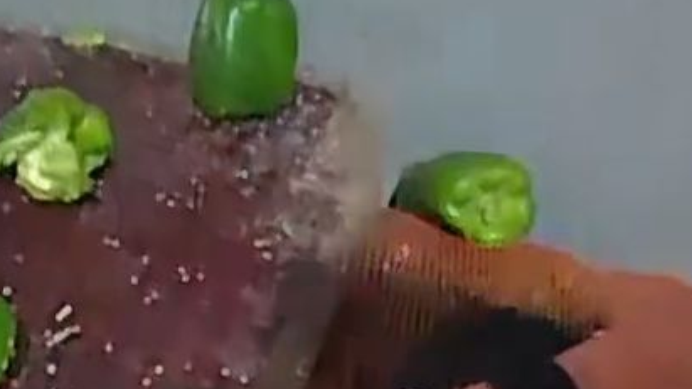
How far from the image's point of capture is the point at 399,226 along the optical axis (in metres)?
0.84

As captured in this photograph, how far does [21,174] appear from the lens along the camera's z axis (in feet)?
2.35

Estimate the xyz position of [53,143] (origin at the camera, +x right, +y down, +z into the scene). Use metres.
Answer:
(-0.179, -0.031, 0.697)

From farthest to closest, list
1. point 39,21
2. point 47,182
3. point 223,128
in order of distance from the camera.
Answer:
point 39,21
point 223,128
point 47,182

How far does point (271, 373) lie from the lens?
70.3cm

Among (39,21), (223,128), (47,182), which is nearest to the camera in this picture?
(47,182)

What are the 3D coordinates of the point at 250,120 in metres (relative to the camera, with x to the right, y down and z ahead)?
(-0.068, -0.052, 0.810)

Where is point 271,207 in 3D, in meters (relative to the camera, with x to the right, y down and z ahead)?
(-0.048, 0.009, 0.752)

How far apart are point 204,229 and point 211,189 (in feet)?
0.16

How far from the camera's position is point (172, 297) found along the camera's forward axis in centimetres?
69.9

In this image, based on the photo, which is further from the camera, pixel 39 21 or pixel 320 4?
pixel 39 21

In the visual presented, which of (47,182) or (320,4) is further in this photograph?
(320,4)

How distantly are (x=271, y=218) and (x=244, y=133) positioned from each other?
0.267 feet

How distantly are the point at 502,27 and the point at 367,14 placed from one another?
96mm

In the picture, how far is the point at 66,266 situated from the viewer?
72.6 cm

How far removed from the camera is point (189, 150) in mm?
768

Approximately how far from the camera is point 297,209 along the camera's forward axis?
760mm

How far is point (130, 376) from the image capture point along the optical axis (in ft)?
1.99

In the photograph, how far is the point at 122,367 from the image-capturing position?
61.1cm

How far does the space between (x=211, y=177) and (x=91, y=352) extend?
0.18 meters

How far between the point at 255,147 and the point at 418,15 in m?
0.15

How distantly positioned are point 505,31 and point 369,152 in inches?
5.94
